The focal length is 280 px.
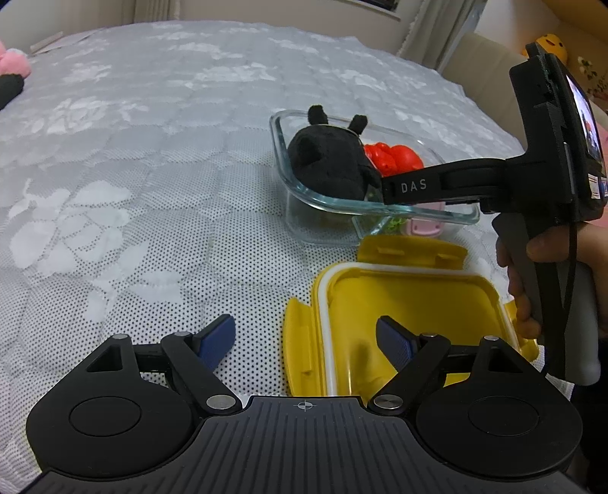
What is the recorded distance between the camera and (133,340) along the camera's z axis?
5.71 inches

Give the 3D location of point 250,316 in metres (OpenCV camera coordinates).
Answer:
(-0.034, 0.042, 0.175)

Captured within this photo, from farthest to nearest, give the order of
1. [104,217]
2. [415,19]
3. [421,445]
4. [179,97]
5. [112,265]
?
1. [415,19]
2. [179,97]
3. [104,217]
4. [112,265]
5. [421,445]

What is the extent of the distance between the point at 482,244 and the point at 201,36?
0.898 m

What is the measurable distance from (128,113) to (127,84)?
0.130 metres

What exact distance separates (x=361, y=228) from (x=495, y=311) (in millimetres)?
158

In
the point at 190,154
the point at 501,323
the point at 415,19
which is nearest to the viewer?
the point at 501,323

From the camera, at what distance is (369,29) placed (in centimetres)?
160.4

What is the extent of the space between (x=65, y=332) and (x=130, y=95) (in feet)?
1.218

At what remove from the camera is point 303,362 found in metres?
0.156

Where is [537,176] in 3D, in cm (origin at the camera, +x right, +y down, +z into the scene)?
(11.4, -3.6, 10.1)

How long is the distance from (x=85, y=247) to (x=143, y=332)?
0.089m

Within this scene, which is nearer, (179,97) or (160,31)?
(179,97)

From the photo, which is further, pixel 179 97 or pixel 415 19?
pixel 415 19

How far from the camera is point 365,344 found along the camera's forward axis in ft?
0.596

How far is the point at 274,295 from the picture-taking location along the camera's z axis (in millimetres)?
191

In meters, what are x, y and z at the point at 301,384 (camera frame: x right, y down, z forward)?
(-0.002, 0.075, 0.147)

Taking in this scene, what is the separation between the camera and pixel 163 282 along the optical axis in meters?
0.176

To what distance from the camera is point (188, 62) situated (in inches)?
17.90

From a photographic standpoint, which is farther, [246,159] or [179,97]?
[179,97]

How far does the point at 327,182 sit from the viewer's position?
0.199 metres

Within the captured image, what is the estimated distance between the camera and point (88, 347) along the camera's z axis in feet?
0.433

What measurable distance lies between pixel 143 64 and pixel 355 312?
0.616 m
